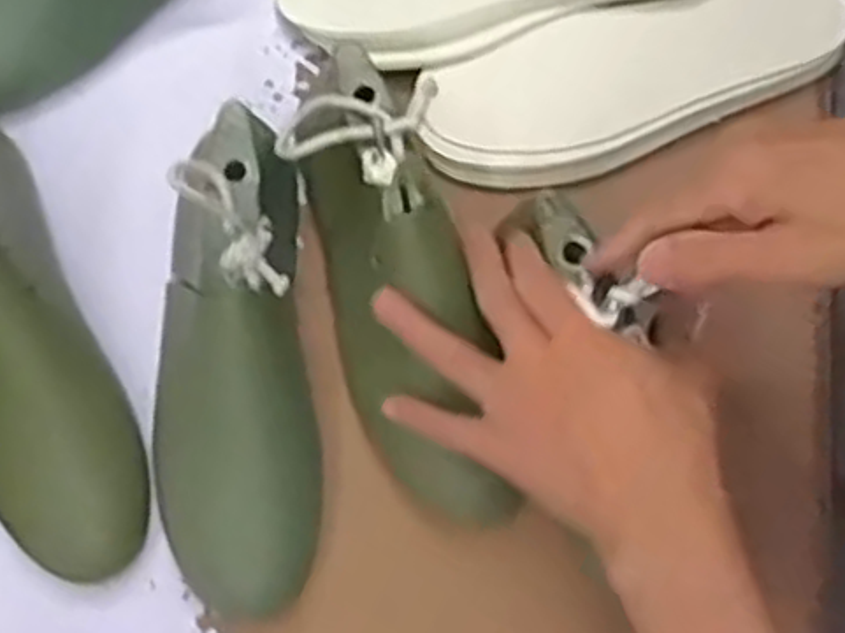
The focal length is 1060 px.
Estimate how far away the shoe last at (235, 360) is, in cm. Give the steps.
Opposite edges: (238, 99), (235, 621)
Real size ≈ 24.7 cm
Size in pixels = sqrt((238 - 235)^2 + (621 - 99)^2) = 522 px
Depth = focal length * real size / size in pixels = 1060 * 24.7 / 522 = 50.2 cm
